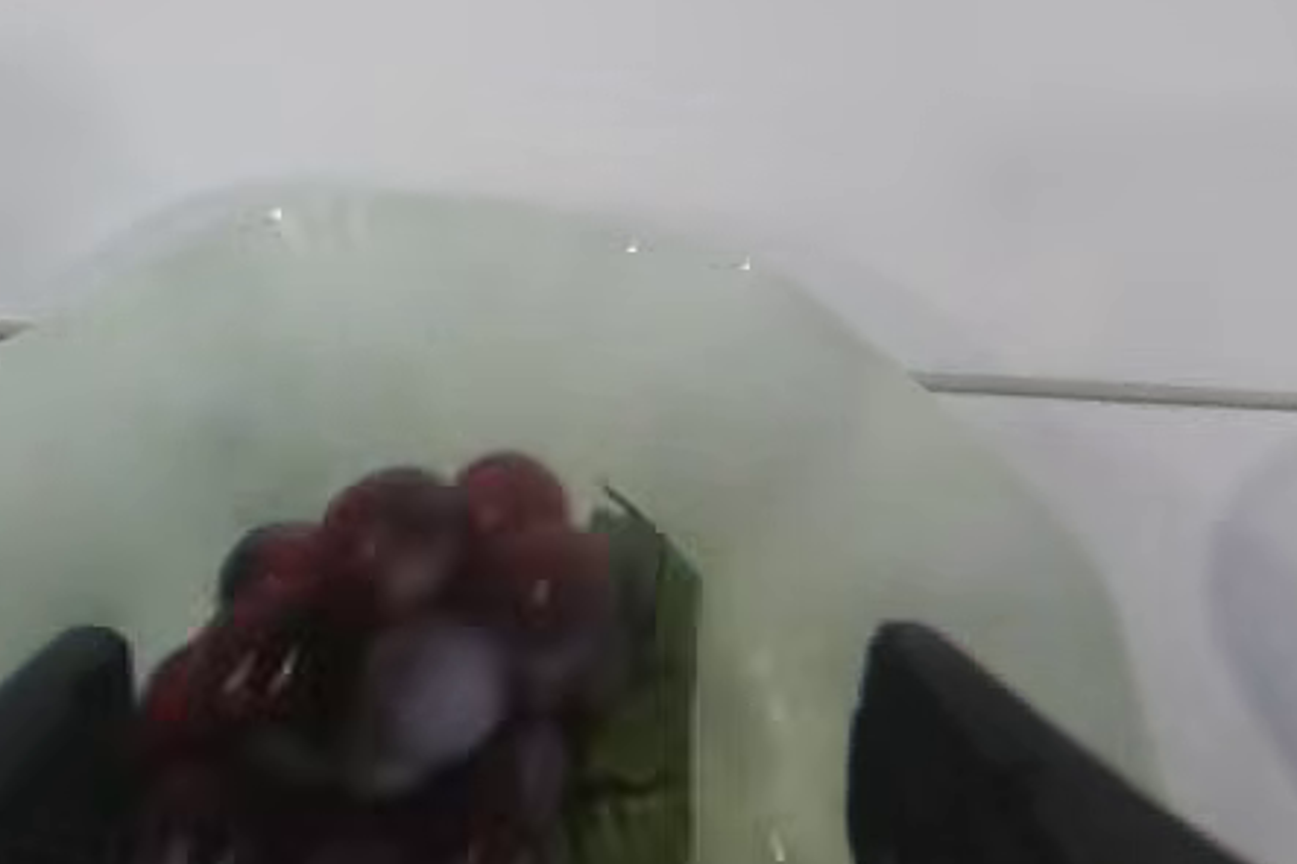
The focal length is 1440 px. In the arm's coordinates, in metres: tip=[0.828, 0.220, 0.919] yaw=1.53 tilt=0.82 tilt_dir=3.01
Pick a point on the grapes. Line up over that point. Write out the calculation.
Grapes: pixel (411, 683)
Going straight down, the gripper lands at: (426, 842)
Gap right in the picture: about -0.004 m
Gap up in the picture: about 0.016 m
Picture right, in the arm's axes = (cos(yaw), sin(yaw)) = (cos(1.53), sin(1.53)) = (0.041, 0.999)
Picture up, in the arm's axes = (-sin(yaw), cos(yaw)) = (-0.999, 0.041)
Move = gap right * picture right + gap up * picture up = -0.004 * (0.041, 0.999) + 0.016 * (-0.999, 0.041) = (-0.016, -0.003) m
Goal = tip + move = (0.828, 0.220) + (-0.016, -0.003) = (0.812, 0.217) m
Distance to move = sqrt((-0.016)^2 + (-0.003)^2) = 0.016 m
Lined up already (within 0.02 m)? 0.016 < 0.02, so yes
